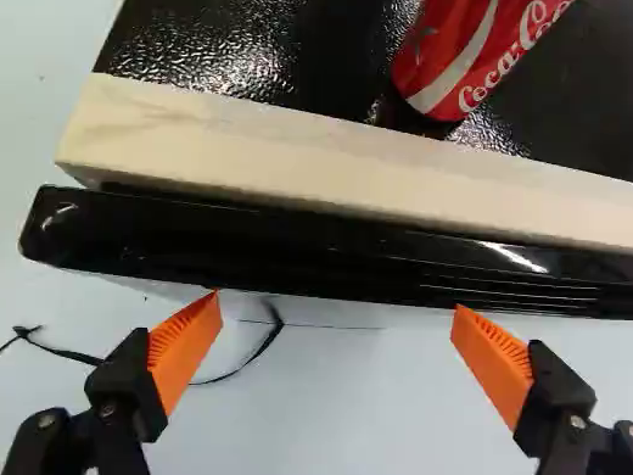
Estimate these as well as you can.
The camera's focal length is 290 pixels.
[INFO] foreground pick, the spot at pixel [367, 77] vs the spot at pixel [3, 143]: spot at pixel [367, 77]
[INFO] depth to the spot at pixel [247, 467] (cm): 77
[INFO] the spot at pixel [162, 16] → the spot at pixel [3, 143] length (cm): 108
[INFO] distance camera to the spot at pixel [410, 162] (cm): 16
[INFO] estimated 3D distance, the spot at pixel [367, 77] to the spot at pixel [419, 236] (cm): 11
[INFO] the spot at pixel [566, 334] depth estimate (cm): 103
[INFO] est. distance the spot at pixel [410, 162] to the spot at pixel [566, 334] (cm): 131
[INFO] camera range to the spot at pixel [419, 236] (cm): 16
